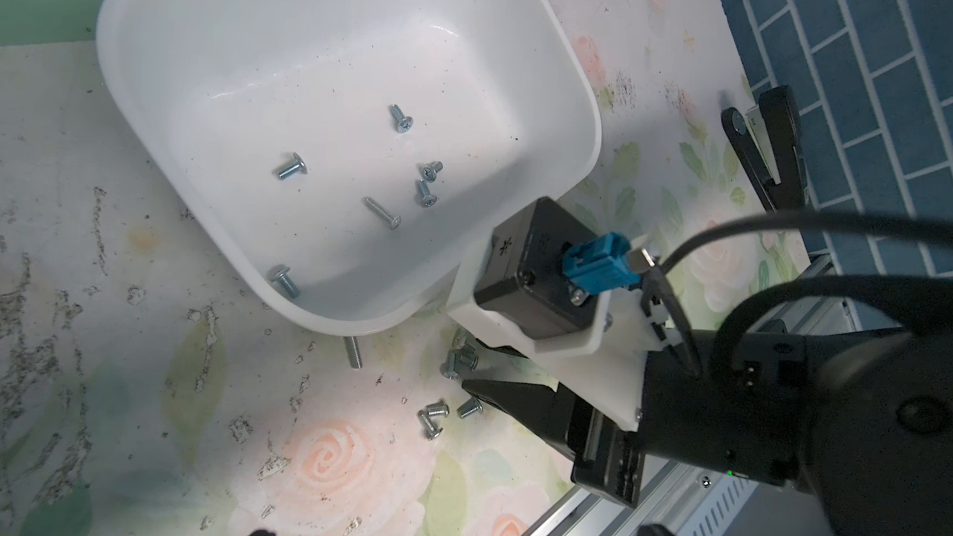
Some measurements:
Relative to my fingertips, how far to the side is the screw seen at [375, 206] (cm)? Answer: left: 5.3
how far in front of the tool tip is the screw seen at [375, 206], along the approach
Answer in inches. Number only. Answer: 6.9
